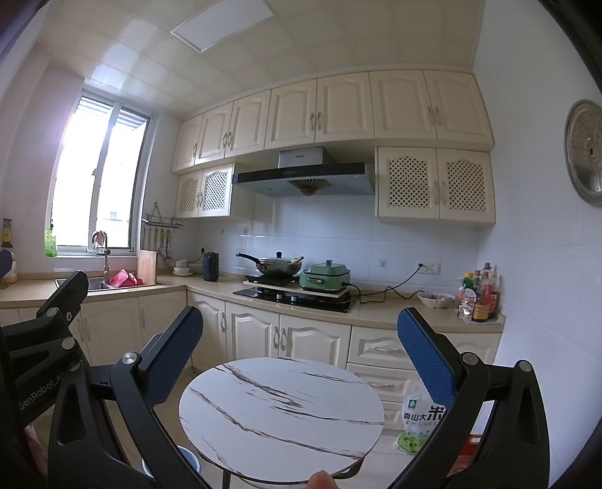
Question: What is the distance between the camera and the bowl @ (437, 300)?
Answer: Approximately 1.23m

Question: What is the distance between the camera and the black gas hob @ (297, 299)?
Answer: Approximately 1.40m

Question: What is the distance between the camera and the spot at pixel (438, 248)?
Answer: Approximately 1.46m

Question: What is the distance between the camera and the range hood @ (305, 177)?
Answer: Approximately 1.29m

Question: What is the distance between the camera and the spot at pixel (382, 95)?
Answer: Approximately 1.20m

